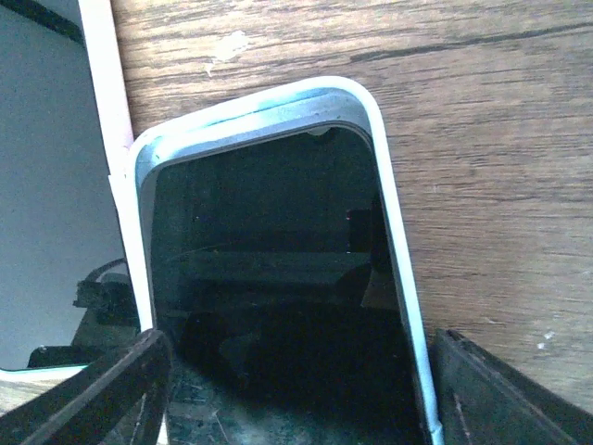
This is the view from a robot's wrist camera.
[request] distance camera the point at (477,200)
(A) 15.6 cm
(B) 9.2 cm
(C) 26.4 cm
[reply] (B) 9.2 cm
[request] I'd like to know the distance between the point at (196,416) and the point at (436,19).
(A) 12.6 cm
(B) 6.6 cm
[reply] (A) 12.6 cm
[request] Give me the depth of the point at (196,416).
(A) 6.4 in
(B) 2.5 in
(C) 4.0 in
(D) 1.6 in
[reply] (C) 4.0 in
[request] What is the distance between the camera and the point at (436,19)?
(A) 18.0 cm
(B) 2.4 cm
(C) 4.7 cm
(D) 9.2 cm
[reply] (D) 9.2 cm
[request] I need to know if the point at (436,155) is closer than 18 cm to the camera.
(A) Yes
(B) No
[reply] (A) Yes
